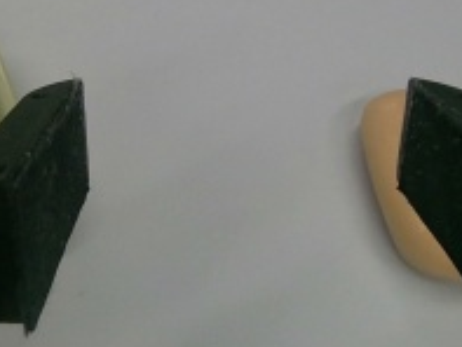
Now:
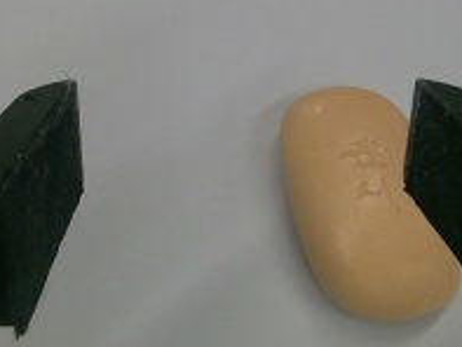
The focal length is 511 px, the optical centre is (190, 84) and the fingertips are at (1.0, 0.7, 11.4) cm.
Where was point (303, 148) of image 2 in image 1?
[380, 138]
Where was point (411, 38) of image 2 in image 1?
out of view
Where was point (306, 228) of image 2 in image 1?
[386, 202]
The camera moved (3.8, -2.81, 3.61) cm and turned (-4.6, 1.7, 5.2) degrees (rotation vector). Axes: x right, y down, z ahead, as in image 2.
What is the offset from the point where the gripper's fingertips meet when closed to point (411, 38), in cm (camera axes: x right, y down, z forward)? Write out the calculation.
In image 1: out of view, so can't triangulate
Depth ≈ 25.5 cm
Right of the camera = (x − centre x) × depth / focal length = (411 − 190) × 25.5 / 511 = 11.0 cm
Down from the camera = (y − centre y) × depth / focal length = (38 − 84) × 25.5 / 511 = -2.3 cm
Offset = (right, down, depth) − fingertips = (11.0, -2.3, 25.5) − (1.0, 0.7, 11.4) = (10.0, -3.0, 14.1) cm
If I closed now, would that point be between the fingertips? no
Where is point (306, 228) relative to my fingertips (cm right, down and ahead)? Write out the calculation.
In image 1: (386, 202)
Lens distortion: small
Without the rotation = (386, 202) rotated by (4.6, -1.7, -5.2) degrees = (374, 141)
Shift in y = 141 − 228 = -87 px
Pixels from centre = 141 − 84 = 57 px
Depth = (focal length × move down − pixels from centre × move ahead) / shift = (511 × (-2.81) − 57 × 3.61) / (-87) = (-1435.91 − 205.77) / (-87) = -1641.68 / (-87) = 18.9 cm
Right of the camera = (x − centre x) × depth / focal length = (306 − 190) × 18.9 / 511 = 4.3 cm
Down from the camera = (y − centre y) × depth / focal length = (228 − 84) × 18.9 / 511 = 5.3 cm
Offset = (right, down, depth) − fingertips = (4.3, 5.3, 18.9) − (1.0, 0.7, 11.4) = (3.3, 4.6, 7.5) cm
If I closed now, would that point be between the fingertips? no
